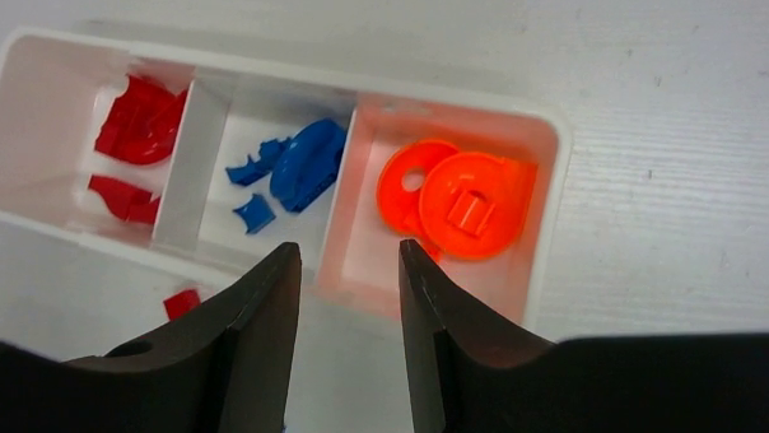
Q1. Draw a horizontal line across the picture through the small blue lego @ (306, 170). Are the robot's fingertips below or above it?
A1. Below

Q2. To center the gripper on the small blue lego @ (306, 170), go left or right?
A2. Left

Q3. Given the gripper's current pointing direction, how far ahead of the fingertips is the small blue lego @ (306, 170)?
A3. 0.080 m

